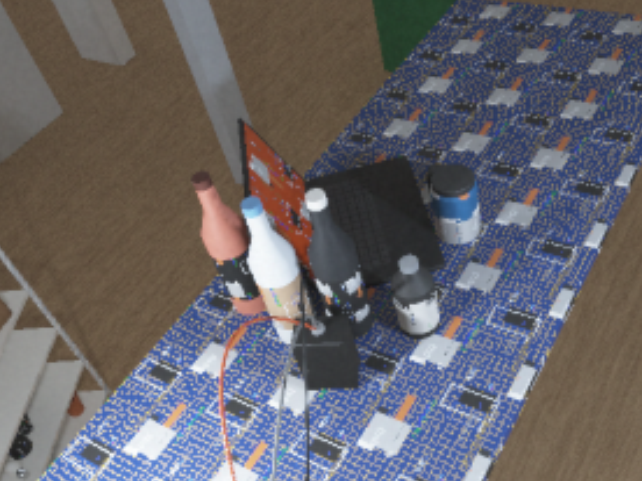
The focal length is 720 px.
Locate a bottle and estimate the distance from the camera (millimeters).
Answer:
[275,268], 1131 millimeters

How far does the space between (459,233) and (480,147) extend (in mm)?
295

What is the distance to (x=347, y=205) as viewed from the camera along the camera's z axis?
1.469 metres

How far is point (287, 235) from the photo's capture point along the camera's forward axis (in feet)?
4.283

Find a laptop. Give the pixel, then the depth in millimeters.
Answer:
(357, 205), 1465 millimeters

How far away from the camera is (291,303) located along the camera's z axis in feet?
3.896

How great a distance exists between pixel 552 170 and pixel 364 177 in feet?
1.258

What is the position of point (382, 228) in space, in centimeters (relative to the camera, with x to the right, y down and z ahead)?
(12.2, -2.3, 140.1)

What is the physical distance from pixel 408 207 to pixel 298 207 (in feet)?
0.710

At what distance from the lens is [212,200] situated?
3.844ft

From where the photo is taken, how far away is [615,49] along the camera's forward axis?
1673 millimetres

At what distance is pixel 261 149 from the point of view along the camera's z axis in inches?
56.46

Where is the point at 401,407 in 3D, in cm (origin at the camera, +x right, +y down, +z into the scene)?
(12.8, 26.4, 112.3)

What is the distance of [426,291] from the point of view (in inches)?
44.74

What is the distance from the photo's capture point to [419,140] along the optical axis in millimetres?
1590

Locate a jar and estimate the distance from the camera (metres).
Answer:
(454, 203), 1.265 metres

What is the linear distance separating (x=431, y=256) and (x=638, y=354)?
1.109 meters
